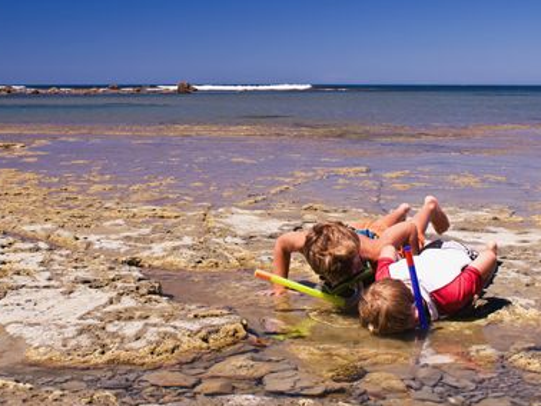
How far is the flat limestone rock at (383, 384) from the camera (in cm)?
271.3
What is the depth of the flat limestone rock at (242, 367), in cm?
287.5
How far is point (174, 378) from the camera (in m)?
2.75
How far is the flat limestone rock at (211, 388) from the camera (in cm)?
268.4
